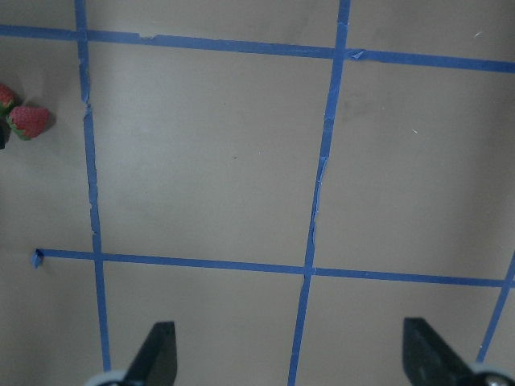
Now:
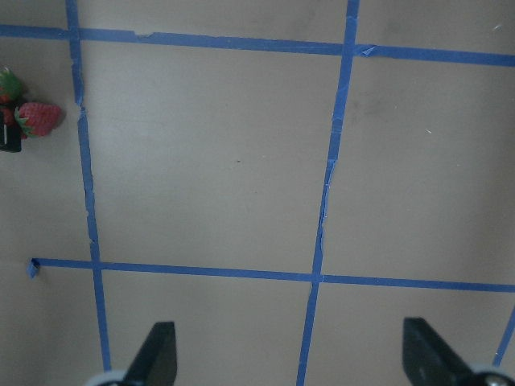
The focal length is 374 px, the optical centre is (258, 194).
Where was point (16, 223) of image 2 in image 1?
[22, 214]
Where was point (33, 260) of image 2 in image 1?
[37, 250]
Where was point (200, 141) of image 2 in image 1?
[199, 138]
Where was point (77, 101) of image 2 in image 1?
[83, 99]
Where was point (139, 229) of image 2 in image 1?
[140, 222]
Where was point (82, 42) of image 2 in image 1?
[89, 43]
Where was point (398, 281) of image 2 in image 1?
[387, 275]
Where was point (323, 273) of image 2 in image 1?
[314, 265]
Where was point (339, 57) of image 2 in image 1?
[331, 60]
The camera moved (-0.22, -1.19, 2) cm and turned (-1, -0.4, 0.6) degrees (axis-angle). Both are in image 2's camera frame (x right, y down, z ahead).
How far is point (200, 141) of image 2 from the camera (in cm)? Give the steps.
Same point in image 1: (199, 138)
Lens distortion: small
Without the rotation = (199, 138) rotated by (1, 0.4, -0.6) degrees = (201, 132)
Shift in y = 132 - 141 = -9 px, too small to triangulate
Depth ≈ 36.3 cm
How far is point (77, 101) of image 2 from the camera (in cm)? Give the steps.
Same point in image 1: (83, 99)
Lens distortion: small
Without the rotation = (83, 99) rotated by (1, 0.4, -0.6) degrees = (84, 94)
Shift in x = 84 - 77 = 7 px, too small to triangulate
Depth ≈ 35.1 cm
